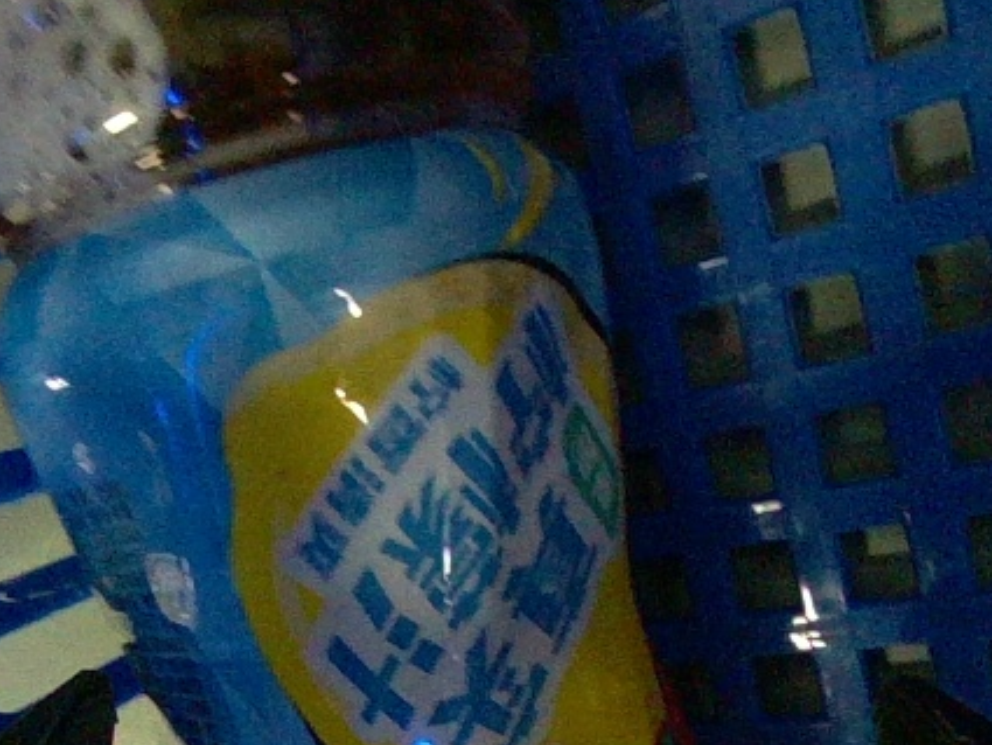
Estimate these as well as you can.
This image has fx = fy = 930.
Is the robot's tool lined up with the blue perforated basket seen at (878, 279), allowing 30 mm of error?
[A] No [B] Yes
Answer: [A] No
how far is the blue perforated basket seen at (878, 279) in front of gripper along the direction its pointing
[A] 32 mm [B] 52 mm
Answer: [A] 32 mm
